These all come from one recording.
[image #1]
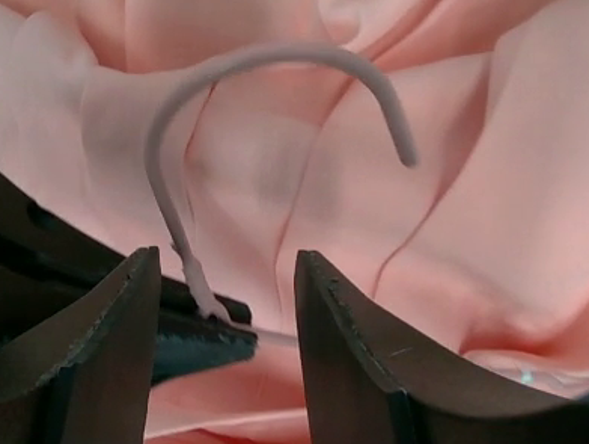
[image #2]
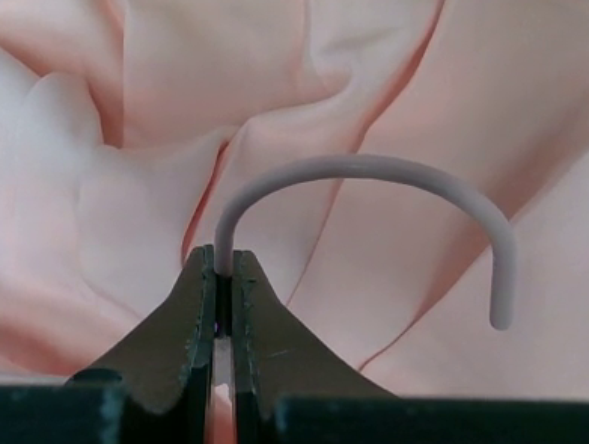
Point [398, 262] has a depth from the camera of 258 mm.
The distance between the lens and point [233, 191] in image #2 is 260 mm.
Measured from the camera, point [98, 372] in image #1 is 78 mm away.
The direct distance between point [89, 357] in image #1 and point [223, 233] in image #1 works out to 165 mm.
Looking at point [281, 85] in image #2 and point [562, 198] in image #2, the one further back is point [281, 85] in image #2.
